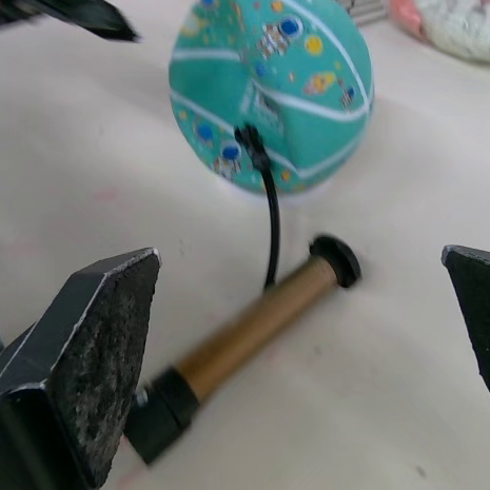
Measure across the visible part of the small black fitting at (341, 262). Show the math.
Physical size ≈ 4.1 cm
Edges: (317, 237), (358, 280)
Size in pixels = √((358 − 317)² + (280 − 237)²) = 59 px
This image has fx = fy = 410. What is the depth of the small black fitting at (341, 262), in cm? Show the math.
Depth = focal length × physical size / size in pixels = 410 × 4.1 / 59 = 28.5 cm
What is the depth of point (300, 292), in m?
0.279
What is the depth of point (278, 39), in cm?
29.5
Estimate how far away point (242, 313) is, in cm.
27.0
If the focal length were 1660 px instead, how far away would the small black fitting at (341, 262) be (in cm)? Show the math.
Depth = focal length × physical size / size in pixels = 1660 × 4.1 / 59 = 115.4 cm
